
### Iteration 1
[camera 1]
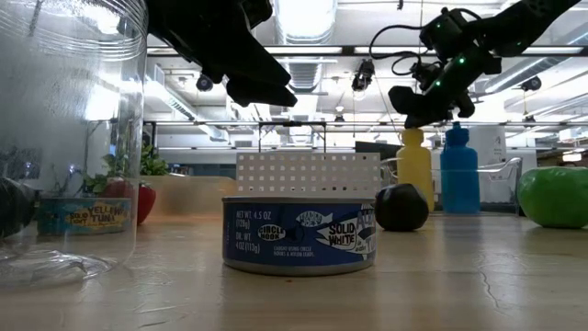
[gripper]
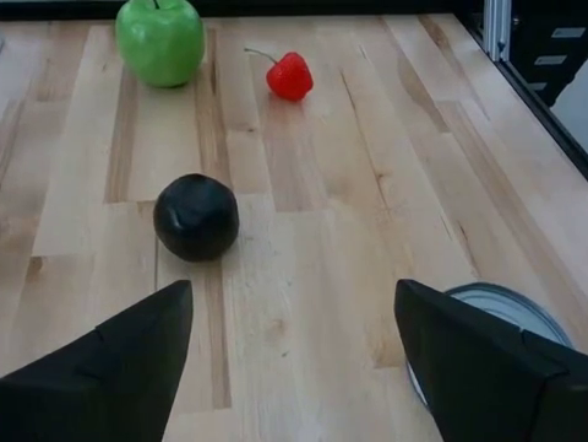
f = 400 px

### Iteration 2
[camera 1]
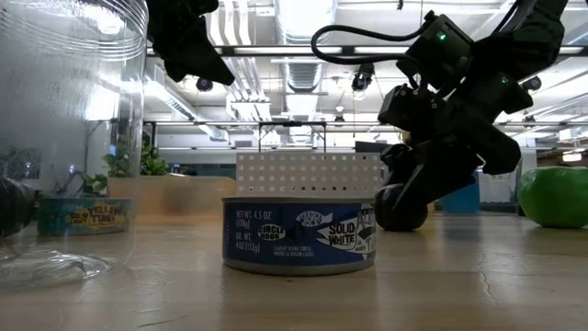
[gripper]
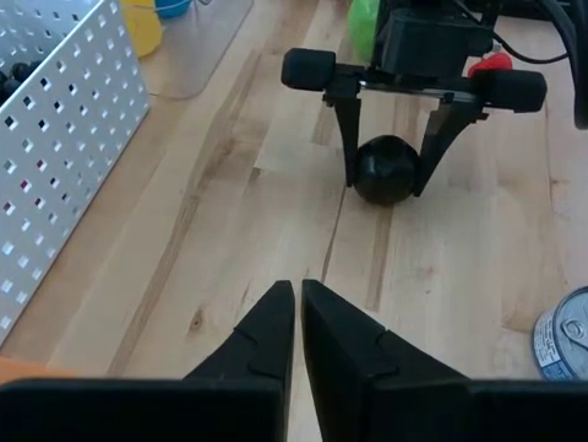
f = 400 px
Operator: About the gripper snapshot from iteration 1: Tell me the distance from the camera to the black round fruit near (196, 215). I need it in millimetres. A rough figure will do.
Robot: 241
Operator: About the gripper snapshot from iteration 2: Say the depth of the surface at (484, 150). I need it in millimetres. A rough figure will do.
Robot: 394
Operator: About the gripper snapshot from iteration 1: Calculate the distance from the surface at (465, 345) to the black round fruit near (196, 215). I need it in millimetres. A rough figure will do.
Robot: 189
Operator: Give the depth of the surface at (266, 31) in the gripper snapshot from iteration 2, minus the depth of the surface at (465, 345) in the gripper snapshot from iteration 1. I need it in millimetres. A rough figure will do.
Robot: 412
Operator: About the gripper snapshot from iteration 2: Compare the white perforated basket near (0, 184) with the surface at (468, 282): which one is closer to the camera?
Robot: white perforated basket near (0, 184)
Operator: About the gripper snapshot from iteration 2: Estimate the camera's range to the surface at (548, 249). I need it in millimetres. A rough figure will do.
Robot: 336
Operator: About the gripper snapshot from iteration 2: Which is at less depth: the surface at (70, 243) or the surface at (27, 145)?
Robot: surface at (27, 145)
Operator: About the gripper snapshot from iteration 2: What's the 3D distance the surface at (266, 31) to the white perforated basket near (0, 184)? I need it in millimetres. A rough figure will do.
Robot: 364
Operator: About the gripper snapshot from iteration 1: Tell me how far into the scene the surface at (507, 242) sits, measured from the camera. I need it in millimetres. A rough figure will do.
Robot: 313
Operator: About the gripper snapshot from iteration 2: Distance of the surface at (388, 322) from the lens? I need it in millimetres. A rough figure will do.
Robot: 295
